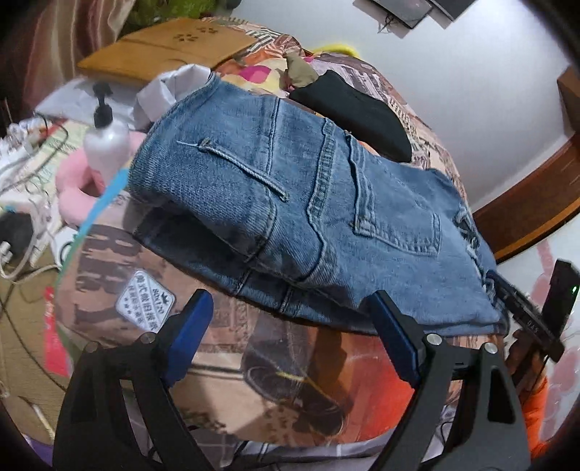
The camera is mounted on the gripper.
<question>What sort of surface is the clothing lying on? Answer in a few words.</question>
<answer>A bed with a patterned cover</answer>
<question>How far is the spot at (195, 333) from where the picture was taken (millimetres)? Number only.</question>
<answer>82</answer>
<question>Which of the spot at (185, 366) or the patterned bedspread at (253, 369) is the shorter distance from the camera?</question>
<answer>spot at (185, 366)</answer>
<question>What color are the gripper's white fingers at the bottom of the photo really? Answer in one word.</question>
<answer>Black</answer>
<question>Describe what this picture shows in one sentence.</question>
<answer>A pair of blue jeans lies folded over on a bed with a printed cover, with other items around it and dark gripper fingers in the foreground.</answer>
